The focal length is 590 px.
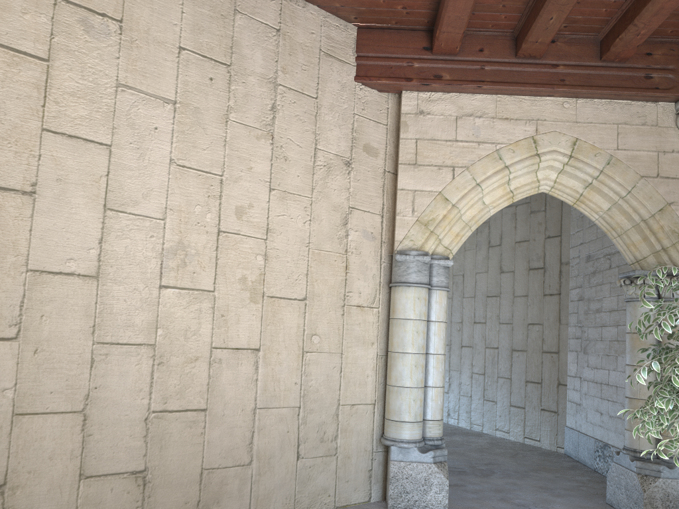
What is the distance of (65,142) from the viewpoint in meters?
2.88

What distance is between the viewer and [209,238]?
3368mm

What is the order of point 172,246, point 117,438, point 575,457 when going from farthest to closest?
point 575,457, point 172,246, point 117,438

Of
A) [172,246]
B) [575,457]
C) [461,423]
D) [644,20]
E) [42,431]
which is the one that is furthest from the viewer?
[461,423]

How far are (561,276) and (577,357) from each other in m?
0.99

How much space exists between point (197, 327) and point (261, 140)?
1.21 meters

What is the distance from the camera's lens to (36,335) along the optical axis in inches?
109

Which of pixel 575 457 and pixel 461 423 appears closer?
pixel 575 457

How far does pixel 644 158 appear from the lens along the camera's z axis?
4158 mm

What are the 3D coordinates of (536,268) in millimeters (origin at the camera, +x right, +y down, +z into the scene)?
(2365, -158, 7066)

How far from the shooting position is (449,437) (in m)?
7.07

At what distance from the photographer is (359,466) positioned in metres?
4.05

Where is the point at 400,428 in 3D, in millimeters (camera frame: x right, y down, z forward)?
(415, 992, 3974)

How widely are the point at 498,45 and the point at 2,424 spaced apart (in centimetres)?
381

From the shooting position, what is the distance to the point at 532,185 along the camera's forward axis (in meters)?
4.32

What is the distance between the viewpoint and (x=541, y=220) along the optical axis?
706 cm

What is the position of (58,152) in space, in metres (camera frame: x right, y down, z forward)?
(-1.37, -0.63, 2.86)

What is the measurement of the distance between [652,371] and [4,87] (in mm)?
3436

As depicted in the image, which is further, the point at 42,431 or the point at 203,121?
the point at 203,121

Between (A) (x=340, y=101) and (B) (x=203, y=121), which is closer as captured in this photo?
(B) (x=203, y=121)

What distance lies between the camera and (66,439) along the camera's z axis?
112 inches

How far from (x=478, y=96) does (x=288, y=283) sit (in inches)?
77.1

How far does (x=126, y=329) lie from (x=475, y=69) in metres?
2.90
